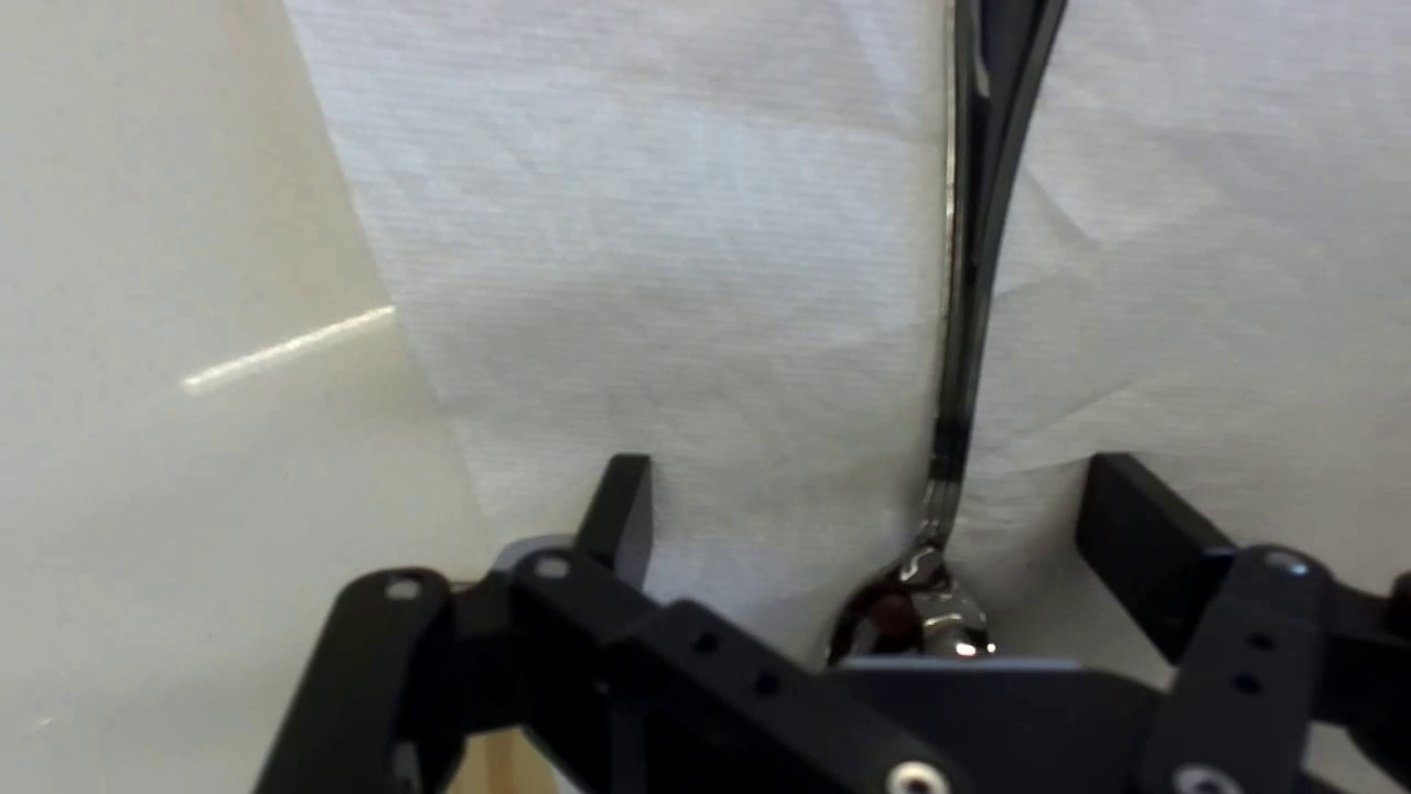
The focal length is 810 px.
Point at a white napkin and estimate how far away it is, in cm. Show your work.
Position in the image: (644, 169)
Opposite edges: (402, 325), (937, 325)
Span in pixels = 937 - 402 = 535 px
True span ≈ 9.4 cm
Distance = focal length × true span / span in pixels = 810 × 9.4 / 535 = 14.2 cm
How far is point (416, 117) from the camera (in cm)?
13.0
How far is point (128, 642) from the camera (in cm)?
16.2
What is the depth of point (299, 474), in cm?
15.1
